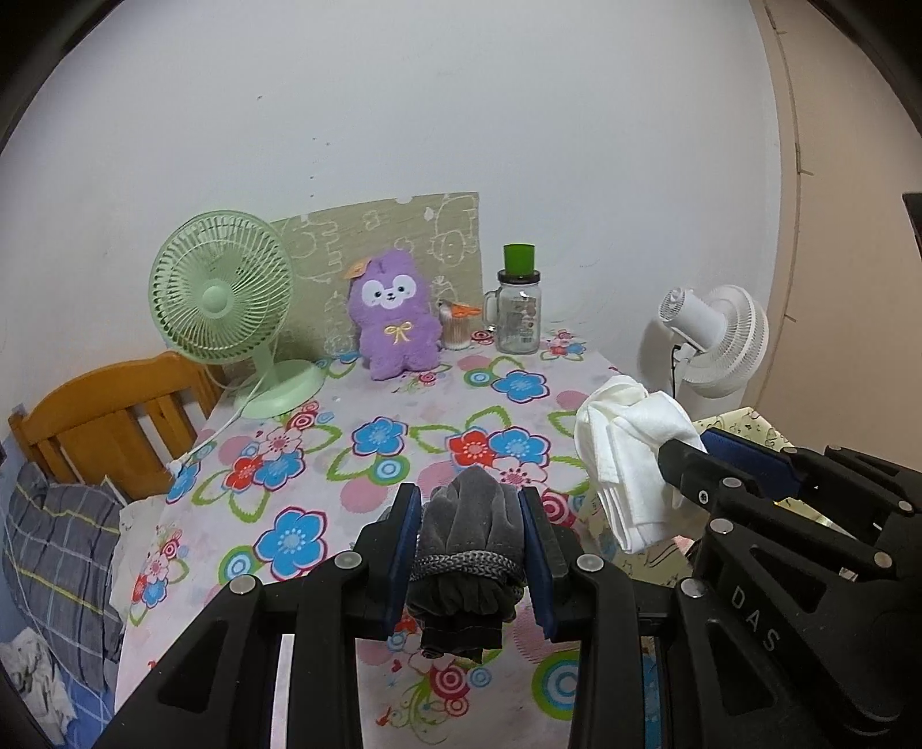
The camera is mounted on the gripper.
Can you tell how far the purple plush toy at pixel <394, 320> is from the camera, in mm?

544 millimetres

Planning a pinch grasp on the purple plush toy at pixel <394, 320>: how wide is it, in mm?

129 millimetres

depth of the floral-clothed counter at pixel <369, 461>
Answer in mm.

407 millimetres

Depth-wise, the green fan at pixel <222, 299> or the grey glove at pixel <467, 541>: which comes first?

the grey glove

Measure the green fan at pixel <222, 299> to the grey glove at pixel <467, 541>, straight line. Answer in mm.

430 millimetres

